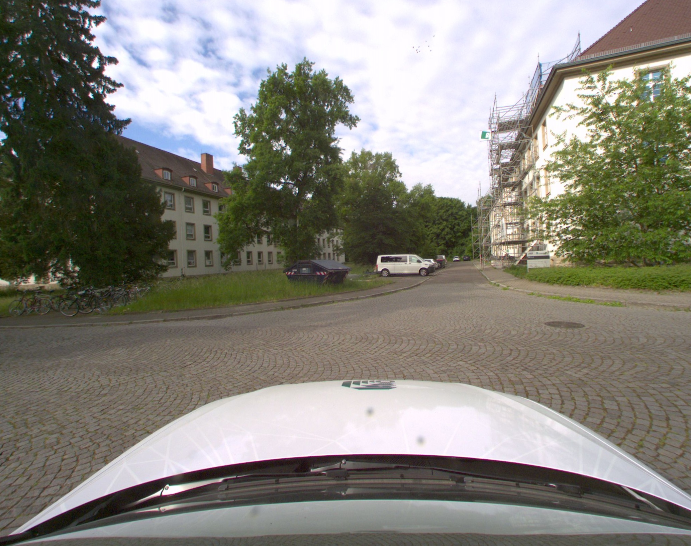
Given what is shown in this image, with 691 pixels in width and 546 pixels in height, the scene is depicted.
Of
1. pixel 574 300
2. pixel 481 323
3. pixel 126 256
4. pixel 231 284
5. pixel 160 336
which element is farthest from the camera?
pixel 126 256

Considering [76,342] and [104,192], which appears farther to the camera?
[104,192]

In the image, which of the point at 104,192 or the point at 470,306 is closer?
the point at 470,306

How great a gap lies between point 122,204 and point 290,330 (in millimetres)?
23870

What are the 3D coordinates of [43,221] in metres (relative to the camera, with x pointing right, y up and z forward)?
(-17.68, 3.01, 20.08)

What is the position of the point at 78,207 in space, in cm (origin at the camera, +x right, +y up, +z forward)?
(-1699, 416, 2162)

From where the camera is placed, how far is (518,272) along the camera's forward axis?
2169cm

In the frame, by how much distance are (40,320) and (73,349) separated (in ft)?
30.2

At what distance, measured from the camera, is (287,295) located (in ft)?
48.5

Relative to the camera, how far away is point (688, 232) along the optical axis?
44.2ft

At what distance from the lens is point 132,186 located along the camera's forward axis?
25.9 m

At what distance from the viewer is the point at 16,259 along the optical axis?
67.5 feet

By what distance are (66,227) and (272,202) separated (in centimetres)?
1702

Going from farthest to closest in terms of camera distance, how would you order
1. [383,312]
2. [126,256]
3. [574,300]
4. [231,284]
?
[126,256], [231,284], [574,300], [383,312]

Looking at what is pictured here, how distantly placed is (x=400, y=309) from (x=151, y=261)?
2542 centimetres

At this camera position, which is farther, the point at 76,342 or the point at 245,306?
the point at 245,306

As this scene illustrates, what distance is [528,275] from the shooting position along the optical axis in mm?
16483

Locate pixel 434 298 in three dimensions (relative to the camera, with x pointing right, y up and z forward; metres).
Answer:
(3.28, -0.92, 11.66)

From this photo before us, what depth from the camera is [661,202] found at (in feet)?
35.2

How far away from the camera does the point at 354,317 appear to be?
875 centimetres

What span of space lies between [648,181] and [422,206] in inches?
1767

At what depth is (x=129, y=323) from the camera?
11.3 m

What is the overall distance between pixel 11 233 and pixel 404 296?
23100mm
